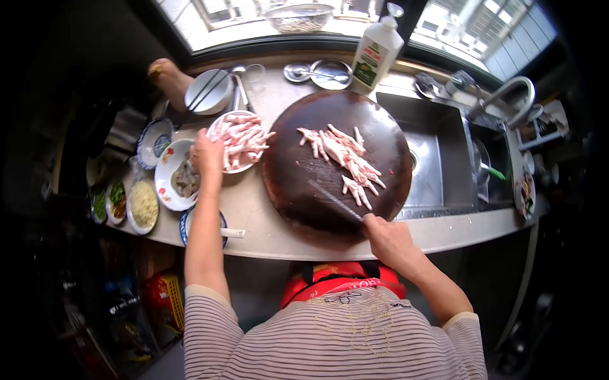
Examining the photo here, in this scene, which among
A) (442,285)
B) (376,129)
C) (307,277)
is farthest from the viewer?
(376,129)

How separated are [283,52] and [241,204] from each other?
477 mm

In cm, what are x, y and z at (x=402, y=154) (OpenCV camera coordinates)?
(27.2, -7.5, 45.3)

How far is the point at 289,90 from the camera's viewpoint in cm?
50.9

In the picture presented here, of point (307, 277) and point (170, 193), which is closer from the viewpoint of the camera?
point (307, 277)

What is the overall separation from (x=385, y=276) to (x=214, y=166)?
43.3 centimetres

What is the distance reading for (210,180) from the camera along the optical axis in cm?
34.2

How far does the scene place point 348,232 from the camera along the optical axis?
424mm

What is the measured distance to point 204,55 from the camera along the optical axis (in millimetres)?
489

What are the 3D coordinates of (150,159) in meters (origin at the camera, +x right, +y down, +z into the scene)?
(-0.496, -0.079, 0.512)

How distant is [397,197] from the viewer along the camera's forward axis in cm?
43.5

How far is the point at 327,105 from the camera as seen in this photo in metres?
0.475

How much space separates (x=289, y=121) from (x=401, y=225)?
34.8cm

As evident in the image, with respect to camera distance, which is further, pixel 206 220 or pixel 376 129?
pixel 376 129

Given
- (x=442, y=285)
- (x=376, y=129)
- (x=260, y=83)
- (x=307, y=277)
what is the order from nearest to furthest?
(x=442, y=285), (x=307, y=277), (x=376, y=129), (x=260, y=83)

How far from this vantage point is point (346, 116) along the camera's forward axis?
46.9 cm

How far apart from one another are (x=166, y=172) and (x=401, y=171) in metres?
0.649

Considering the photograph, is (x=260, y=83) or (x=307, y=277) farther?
(x=260, y=83)

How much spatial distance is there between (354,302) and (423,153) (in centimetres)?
66.3

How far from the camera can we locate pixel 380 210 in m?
0.435

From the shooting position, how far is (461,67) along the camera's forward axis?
39.8 centimetres

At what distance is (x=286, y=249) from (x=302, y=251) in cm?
4.0

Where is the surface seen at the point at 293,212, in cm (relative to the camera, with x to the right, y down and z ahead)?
(-1.0, 6.8, 44.0)
